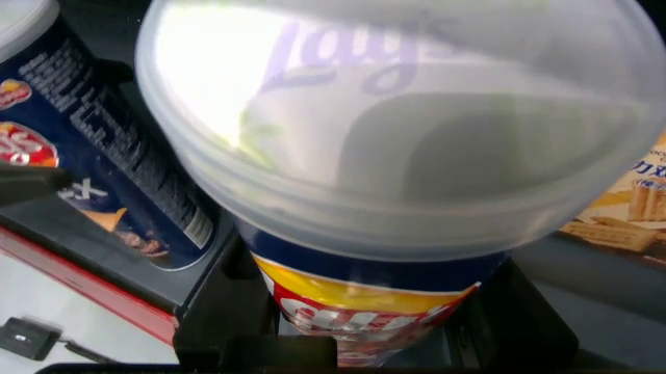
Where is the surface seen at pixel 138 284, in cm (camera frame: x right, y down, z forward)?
(-16.5, 8.4, 29.2)

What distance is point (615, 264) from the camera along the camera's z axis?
0.735 feet

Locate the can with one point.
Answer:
(385, 208)

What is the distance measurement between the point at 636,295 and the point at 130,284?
14.78 inches

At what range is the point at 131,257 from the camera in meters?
0.312

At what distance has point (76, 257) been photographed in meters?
0.311

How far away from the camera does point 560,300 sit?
21.9cm

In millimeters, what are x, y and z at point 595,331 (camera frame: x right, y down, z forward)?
(163, 89, 207)

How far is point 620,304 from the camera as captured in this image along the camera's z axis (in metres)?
0.212

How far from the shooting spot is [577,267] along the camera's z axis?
22.6cm

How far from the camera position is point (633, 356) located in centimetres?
19.9

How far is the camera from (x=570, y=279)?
0.732 ft

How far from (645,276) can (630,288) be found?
14 mm
